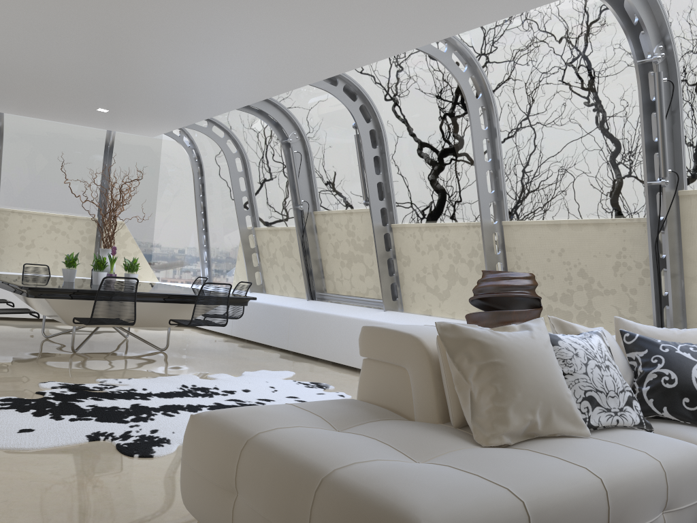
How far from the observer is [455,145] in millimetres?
6107

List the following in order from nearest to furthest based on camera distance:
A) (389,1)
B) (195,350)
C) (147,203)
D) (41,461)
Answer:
(41,461), (389,1), (195,350), (147,203)

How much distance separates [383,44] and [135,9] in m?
1.85

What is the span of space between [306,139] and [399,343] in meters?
5.49

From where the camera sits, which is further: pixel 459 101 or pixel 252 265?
pixel 252 265

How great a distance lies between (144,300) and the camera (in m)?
6.28

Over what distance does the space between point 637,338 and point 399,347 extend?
54.0 inches

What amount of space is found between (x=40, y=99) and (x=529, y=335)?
6.75 meters

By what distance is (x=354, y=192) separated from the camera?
24.5 feet

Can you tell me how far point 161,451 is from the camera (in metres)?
3.43

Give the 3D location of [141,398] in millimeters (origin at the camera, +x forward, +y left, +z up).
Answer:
(4715, 1619, -1066)

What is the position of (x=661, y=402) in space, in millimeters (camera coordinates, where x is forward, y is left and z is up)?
(2979, -1544, -694)

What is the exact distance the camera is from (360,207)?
24.4 feet

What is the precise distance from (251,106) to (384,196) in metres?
2.07

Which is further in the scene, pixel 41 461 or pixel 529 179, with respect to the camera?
pixel 529 179

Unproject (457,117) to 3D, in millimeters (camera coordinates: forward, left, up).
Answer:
(6004, -1080, 1432)

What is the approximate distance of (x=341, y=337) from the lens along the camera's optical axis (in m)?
7.17

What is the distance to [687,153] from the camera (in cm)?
446

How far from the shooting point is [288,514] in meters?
1.91

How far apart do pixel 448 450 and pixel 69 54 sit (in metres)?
5.07

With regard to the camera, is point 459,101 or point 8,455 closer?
point 8,455

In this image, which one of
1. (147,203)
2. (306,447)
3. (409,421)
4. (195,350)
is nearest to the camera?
(306,447)

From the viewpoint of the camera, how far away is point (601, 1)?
398cm
